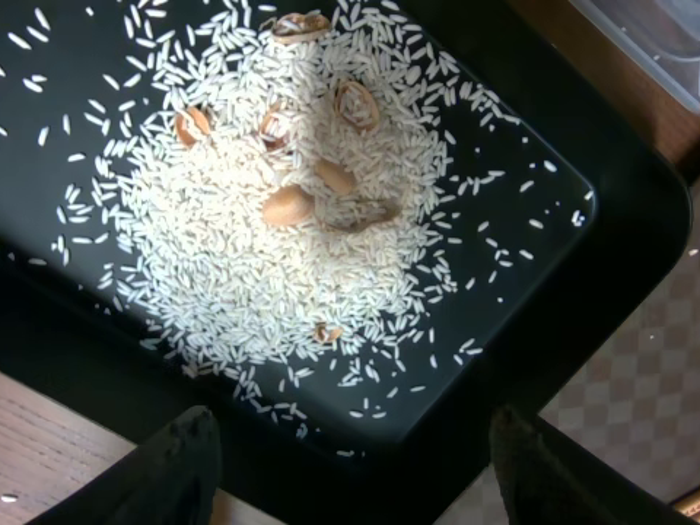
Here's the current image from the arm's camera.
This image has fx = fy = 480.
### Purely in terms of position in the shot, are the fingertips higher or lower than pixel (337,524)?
higher

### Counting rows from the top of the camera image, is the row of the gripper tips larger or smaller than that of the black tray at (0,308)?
larger

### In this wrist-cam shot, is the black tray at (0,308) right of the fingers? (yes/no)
no

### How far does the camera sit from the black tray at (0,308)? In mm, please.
167 mm

